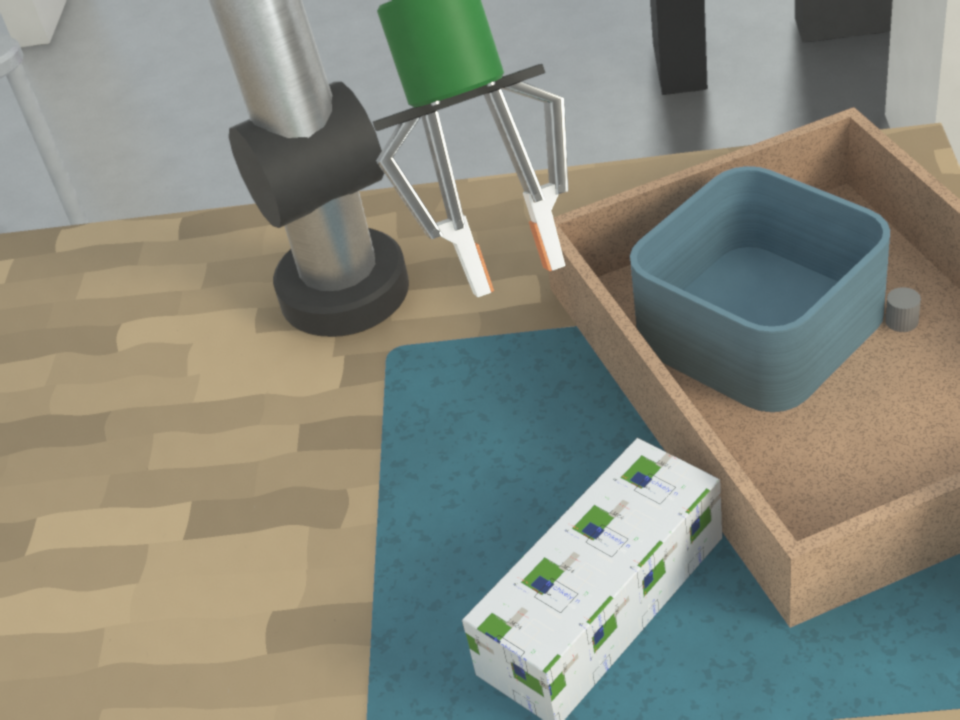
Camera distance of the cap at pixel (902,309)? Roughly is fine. 44 inches.
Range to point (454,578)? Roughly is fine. 41 inches.
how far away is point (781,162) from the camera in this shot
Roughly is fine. 49 inches.
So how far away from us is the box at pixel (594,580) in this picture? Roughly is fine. 37 inches.
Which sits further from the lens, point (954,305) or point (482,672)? Point (954,305).
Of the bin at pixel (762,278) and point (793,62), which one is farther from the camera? Point (793,62).
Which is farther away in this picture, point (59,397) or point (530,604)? Point (59,397).
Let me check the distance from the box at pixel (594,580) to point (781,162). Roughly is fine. 19 inches.
